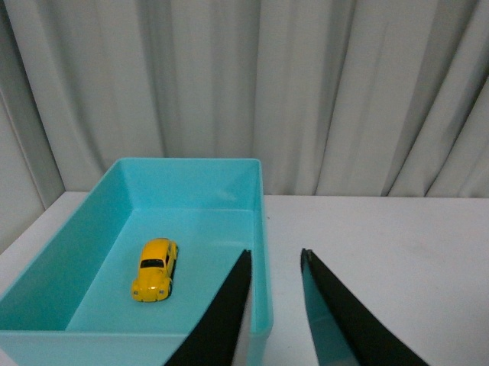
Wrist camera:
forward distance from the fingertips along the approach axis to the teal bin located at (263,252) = 7 inches
